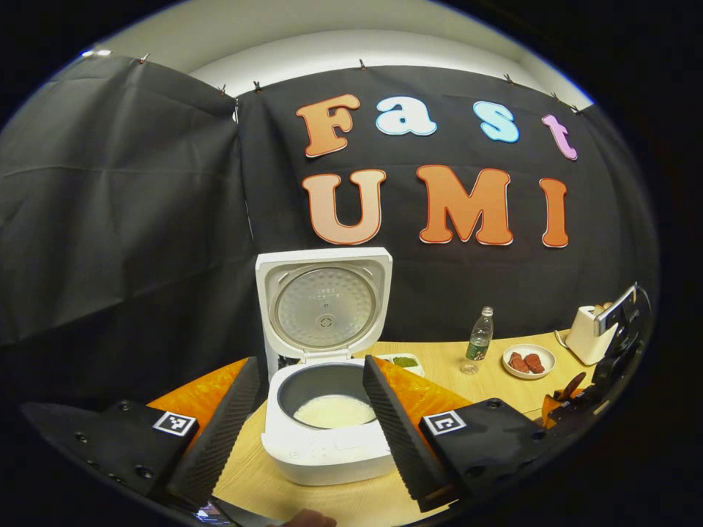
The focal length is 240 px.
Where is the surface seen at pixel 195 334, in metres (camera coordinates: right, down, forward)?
(-0.524, 0.285, 0.638)

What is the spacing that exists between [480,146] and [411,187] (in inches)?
13.94

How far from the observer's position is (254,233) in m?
0.979

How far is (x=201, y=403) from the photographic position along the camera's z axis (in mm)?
70

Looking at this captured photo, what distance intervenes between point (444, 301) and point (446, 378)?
346 millimetres

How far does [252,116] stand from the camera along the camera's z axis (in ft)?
2.858

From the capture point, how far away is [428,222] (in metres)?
0.787

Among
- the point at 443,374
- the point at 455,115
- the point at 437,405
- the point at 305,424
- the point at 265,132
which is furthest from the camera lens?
the point at 265,132

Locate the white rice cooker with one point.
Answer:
(326, 454)

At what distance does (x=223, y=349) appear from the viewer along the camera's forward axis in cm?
76.0

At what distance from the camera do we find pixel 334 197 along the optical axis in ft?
2.851

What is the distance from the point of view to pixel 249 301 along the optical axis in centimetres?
94.1

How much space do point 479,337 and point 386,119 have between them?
0.904 m

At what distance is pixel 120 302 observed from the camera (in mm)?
378

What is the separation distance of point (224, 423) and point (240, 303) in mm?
926

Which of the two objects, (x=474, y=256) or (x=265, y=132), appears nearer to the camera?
(x=474, y=256)

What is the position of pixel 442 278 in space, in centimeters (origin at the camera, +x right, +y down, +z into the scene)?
(33.7, 6.0, 81.1)

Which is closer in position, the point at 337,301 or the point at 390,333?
the point at 337,301
